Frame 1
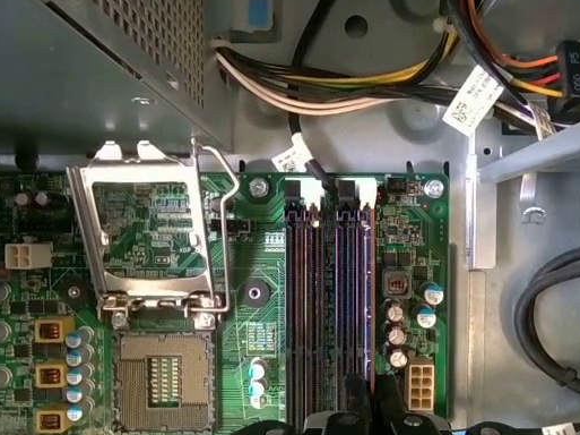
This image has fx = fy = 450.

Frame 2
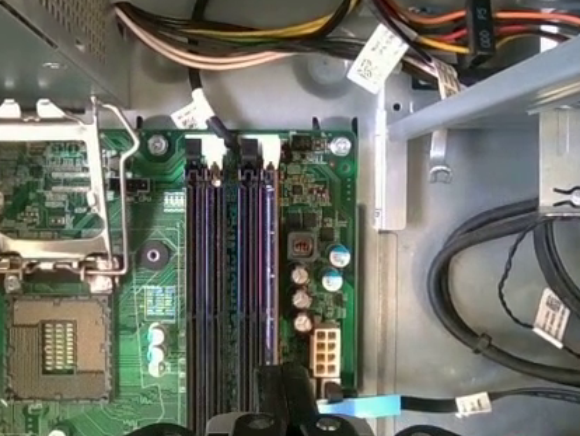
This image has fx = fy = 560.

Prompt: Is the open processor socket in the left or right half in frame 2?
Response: left

